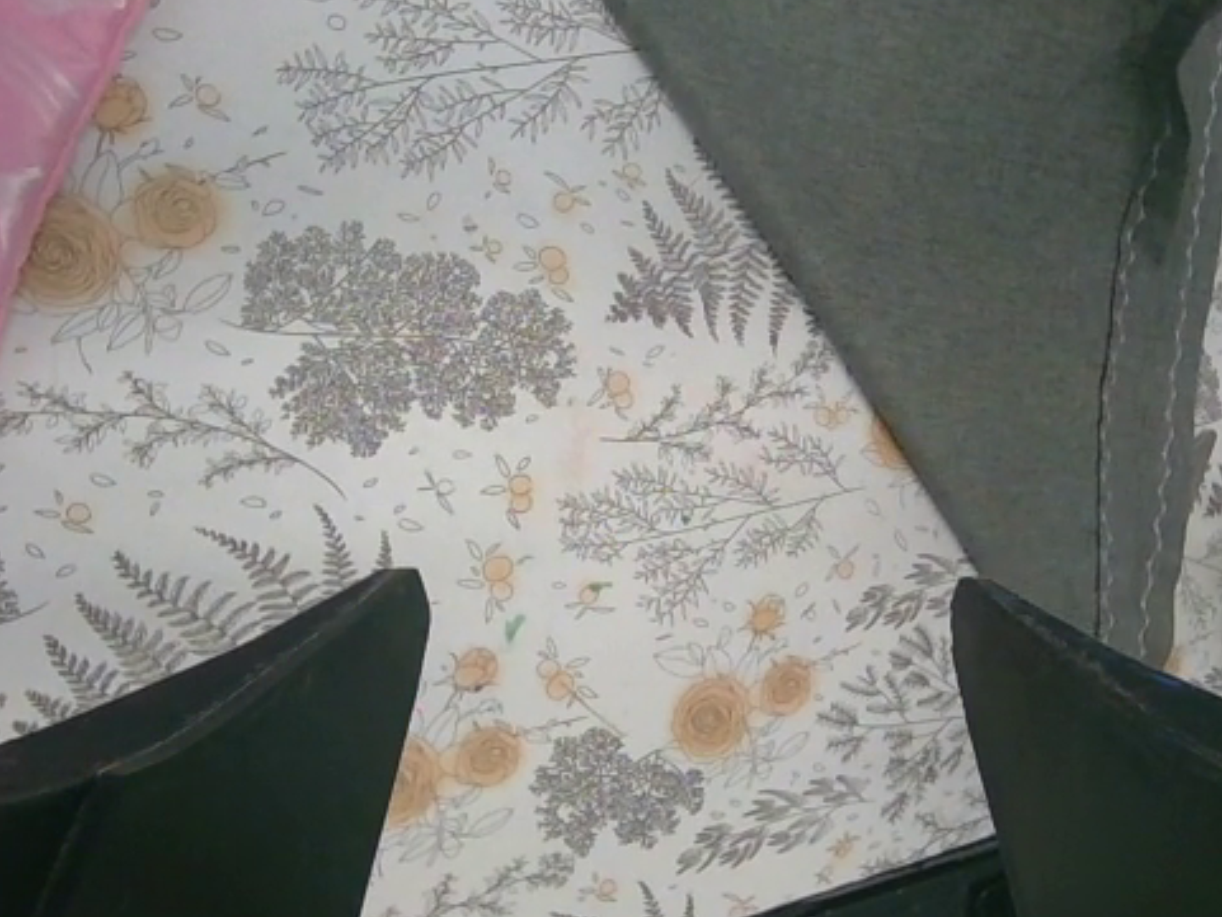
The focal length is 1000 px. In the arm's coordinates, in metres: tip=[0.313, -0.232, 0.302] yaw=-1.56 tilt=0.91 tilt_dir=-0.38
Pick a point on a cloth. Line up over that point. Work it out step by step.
Cloth: pixel (953, 74)
Going straight down, the gripper lands at: (385, 479)
Gap right in the image ≈ 0.269 m
Gap up in the image ≈ 0.194 m
Image right, in the arm's axes = (cos(yaw), sin(yaw)) = (cos(-1.56), sin(-1.56)) = (0.011, -1.000)
Image up, in the arm's axes = (-sin(yaw), cos(yaw)) = (1.000, 0.011)
Move = gap right × image right + gap up × image up = 0.269 × (0.011, -1.000) + 0.194 × (1.000, 0.011) = (0.197, -0.267) m
Goal = tip + move = (0.313, -0.232) + (0.197, -0.267) = (0.510, -0.499) m
Length of the move = √(0.197² + (-0.267)²) = 0.332 m
Lined up before moving (within 0.02 m)? 0.332 ≥ 0.02, so no
